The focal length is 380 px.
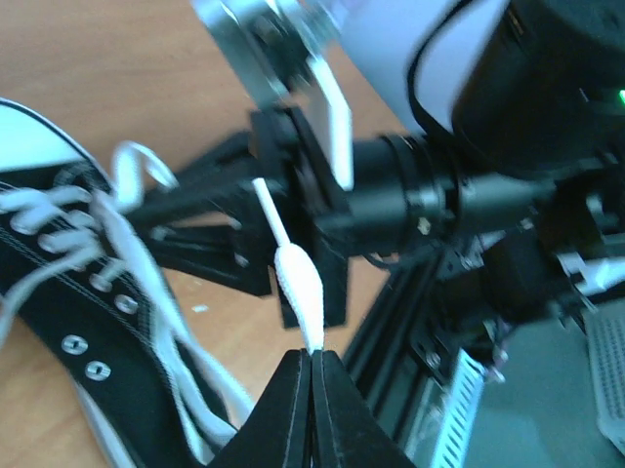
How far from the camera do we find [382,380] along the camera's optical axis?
35.3cm

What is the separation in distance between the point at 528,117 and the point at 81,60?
0.33 meters

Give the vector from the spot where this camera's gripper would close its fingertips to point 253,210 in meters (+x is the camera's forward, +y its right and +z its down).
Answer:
(0.051, -0.022, -0.044)

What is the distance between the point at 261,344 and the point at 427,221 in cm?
18.1

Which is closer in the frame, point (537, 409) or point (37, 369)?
point (37, 369)

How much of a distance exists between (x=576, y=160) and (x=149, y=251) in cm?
17.3

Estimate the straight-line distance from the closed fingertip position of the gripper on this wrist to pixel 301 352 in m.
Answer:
0.009

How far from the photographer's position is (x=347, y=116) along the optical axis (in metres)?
0.14

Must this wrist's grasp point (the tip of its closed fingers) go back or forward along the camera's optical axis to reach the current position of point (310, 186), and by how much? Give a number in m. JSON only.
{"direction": "forward", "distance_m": 0.051}

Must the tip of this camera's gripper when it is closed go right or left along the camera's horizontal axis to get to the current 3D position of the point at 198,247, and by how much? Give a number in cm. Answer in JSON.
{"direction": "left", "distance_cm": 5.2}

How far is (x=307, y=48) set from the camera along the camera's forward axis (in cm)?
11.9

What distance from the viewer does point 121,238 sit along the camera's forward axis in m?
0.16

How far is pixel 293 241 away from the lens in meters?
0.15

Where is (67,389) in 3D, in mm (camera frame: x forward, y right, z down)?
(209, -133, 85)

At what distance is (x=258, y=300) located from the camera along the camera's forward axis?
31.0 cm

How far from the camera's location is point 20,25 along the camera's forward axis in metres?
0.28

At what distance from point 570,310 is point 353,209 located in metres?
0.30

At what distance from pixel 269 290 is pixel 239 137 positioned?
7.0 centimetres

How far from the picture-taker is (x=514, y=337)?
53.9cm

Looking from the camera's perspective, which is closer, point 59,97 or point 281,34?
point 281,34

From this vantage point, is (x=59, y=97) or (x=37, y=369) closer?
(x=37, y=369)

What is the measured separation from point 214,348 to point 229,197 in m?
0.16

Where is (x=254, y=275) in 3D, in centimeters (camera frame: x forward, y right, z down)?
(17.0, -2.4, 1.8)

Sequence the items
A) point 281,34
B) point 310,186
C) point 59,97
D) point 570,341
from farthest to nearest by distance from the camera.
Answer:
point 570,341, point 59,97, point 310,186, point 281,34

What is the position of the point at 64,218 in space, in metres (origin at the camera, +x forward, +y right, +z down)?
(0.204, -0.131, -0.009)

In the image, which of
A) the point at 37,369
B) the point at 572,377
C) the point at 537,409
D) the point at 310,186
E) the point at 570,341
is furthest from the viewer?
the point at 570,341

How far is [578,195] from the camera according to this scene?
0.17 m
